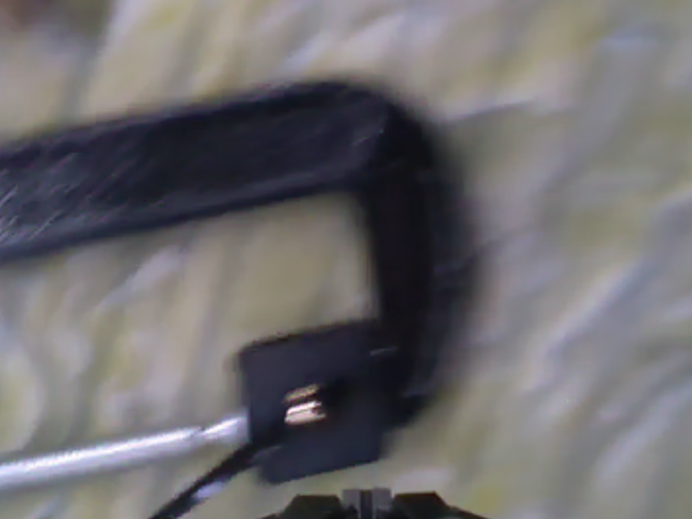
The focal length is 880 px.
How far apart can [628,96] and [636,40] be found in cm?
2.4

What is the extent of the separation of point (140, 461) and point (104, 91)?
15.6cm

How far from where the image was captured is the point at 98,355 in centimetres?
38.0

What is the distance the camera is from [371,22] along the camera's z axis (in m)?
0.37

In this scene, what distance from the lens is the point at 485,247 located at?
1.230 feet

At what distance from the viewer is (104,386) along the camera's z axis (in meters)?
0.38

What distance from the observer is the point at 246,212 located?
14.56 inches

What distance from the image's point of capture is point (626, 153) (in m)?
0.37

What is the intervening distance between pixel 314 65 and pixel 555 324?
15.0 centimetres

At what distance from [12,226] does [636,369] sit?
266 mm

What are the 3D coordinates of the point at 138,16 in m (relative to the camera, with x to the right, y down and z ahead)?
(-0.086, -0.101, 0.375)

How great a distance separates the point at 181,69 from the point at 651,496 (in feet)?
0.89

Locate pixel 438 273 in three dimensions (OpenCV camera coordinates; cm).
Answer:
(3.9, 0.6, 37.1)

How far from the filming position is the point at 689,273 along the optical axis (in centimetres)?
37.3

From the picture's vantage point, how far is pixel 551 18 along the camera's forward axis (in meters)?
0.37

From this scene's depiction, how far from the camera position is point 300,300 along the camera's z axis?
377mm

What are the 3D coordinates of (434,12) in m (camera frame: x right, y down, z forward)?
(0.037, -0.104, 0.372)

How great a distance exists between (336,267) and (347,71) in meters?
0.08
